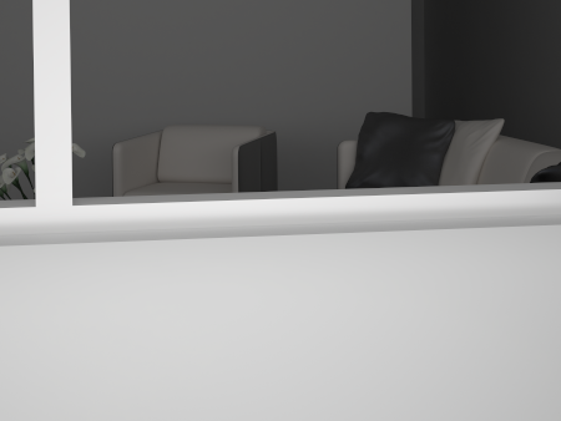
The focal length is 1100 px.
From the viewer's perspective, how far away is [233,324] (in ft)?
9.45

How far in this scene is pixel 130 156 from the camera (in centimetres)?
637

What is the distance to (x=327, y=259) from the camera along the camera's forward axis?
2901 millimetres

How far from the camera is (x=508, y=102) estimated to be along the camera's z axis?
10.2m

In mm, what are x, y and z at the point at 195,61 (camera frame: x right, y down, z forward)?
(-634, -1101, 8089)

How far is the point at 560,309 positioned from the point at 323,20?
17.9 feet

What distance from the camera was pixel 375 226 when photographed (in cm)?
252

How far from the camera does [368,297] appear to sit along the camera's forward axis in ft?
9.64

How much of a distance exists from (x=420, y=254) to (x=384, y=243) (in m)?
0.10

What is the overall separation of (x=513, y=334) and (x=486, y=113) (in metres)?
7.96

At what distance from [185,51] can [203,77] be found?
0.24 m

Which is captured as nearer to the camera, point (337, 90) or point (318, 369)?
point (318, 369)

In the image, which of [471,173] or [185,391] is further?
[471,173]

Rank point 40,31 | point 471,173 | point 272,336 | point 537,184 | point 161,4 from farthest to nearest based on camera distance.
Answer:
point 161,4, point 471,173, point 272,336, point 537,184, point 40,31

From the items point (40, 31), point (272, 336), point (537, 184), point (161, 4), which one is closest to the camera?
point (40, 31)

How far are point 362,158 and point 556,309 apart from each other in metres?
3.24

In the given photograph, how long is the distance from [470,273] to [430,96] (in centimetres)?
961

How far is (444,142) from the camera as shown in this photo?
607 cm

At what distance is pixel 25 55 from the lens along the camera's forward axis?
7854 millimetres

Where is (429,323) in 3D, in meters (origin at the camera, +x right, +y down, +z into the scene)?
(0.39, 0.29, 2.98)

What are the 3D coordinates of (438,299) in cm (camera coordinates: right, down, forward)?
(41, 23, 297)

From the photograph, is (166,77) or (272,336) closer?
(272,336)

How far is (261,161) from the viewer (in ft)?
21.4
